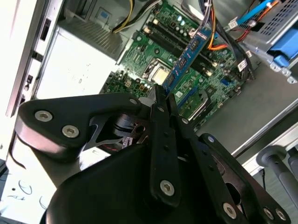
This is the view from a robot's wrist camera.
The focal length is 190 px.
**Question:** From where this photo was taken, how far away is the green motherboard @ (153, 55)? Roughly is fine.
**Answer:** Roughly 0.37 metres

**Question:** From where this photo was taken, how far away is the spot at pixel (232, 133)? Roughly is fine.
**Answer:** Roughly 0.36 metres

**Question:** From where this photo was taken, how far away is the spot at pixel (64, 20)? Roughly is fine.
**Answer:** Roughly 0.24 metres

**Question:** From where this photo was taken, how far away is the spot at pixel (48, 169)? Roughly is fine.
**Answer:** Roughly 0.07 metres

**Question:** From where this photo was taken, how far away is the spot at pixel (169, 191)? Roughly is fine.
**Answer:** Roughly 0.07 metres

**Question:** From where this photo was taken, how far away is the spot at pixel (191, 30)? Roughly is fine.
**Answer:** Roughly 0.33 metres

